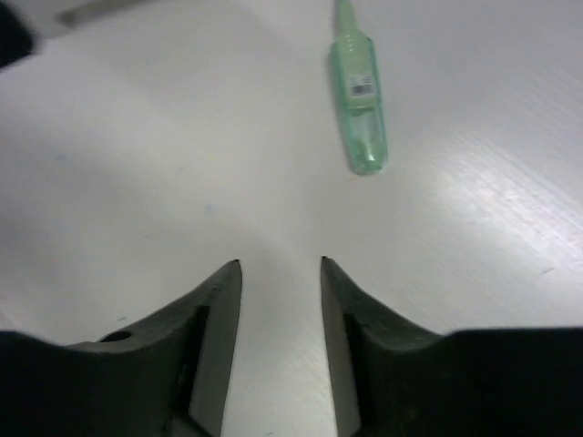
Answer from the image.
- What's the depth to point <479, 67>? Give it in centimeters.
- That's 21.4 centimeters.
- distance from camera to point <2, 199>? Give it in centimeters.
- Somewhere near 28.7 centimeters.
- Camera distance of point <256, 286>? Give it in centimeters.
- About 24.0 centimeters from the camera.
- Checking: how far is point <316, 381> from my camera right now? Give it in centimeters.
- Approximately 22.9 centimeters.
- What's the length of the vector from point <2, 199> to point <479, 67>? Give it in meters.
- Best guess: 0.362 meters.
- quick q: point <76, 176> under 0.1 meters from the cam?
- No
